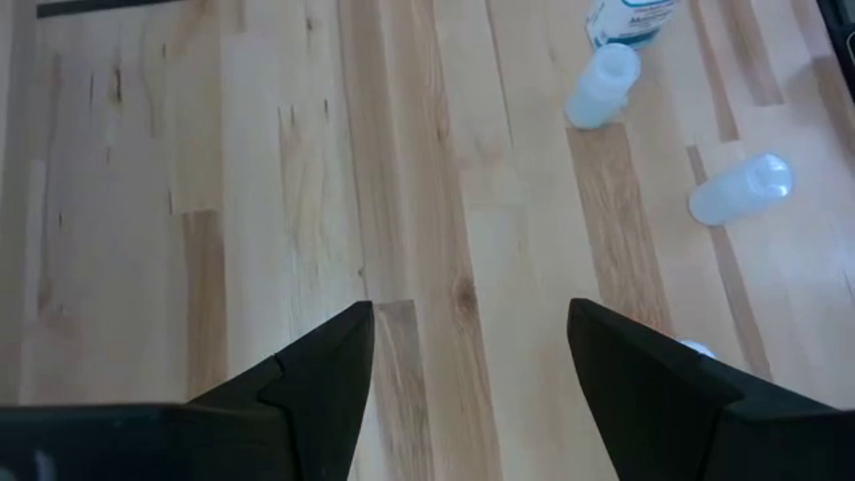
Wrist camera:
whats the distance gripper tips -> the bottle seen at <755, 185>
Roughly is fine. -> 25 cm.
